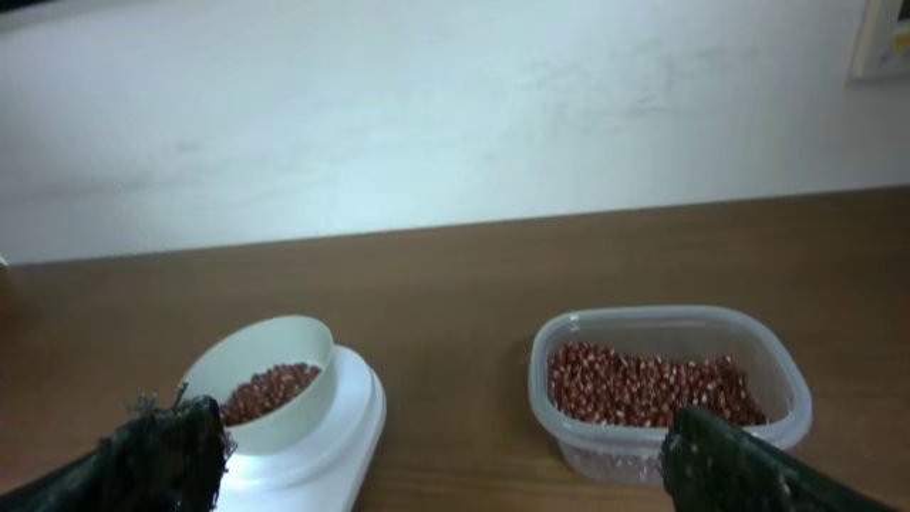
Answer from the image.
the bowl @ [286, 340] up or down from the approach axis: down
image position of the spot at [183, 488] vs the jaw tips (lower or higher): lower
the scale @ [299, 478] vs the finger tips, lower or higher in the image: lower
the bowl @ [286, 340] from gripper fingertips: 34.7 cm
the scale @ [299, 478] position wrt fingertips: left by 11.0 cm, down by 21.0 cm, forward by 15.9 cm
